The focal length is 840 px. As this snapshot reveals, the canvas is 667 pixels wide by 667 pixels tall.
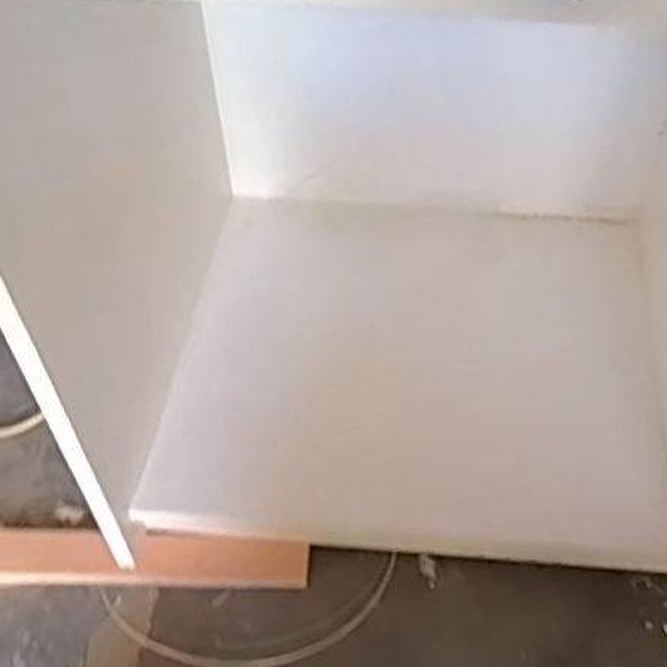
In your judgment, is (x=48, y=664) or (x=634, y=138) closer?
(x=48, y=664)

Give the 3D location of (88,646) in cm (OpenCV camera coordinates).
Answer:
(-23.9, 30.9, 84.2)

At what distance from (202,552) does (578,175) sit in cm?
65.3

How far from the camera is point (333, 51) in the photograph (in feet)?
3.34

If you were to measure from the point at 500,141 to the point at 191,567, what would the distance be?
2.052ft

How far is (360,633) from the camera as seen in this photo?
83.7 centimetres

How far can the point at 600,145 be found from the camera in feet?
3.42

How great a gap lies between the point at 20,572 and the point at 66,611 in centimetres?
6.6

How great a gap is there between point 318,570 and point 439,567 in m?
0.13

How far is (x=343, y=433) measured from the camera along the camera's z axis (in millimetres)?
931

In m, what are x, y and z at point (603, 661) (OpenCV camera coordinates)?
(0.266, 0.323, 0.798)

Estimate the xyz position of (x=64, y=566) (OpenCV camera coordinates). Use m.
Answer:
(-0.276, 0.242, 0.892)

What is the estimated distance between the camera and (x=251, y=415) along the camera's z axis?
37.33 inches

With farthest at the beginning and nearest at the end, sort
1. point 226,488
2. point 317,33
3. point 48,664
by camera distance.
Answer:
point 317,33 > point 226,488 > point 48,664

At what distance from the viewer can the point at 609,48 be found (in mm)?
959

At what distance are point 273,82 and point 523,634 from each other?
70.0 centimetres

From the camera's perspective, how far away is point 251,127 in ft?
3.58

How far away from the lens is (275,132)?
3.581 feet

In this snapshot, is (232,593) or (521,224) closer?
(232,593)

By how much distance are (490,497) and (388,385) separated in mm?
166

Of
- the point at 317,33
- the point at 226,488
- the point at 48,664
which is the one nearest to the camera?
the point at 48,664

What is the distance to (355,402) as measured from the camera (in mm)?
940

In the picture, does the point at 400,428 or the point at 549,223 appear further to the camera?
the point at 549,223
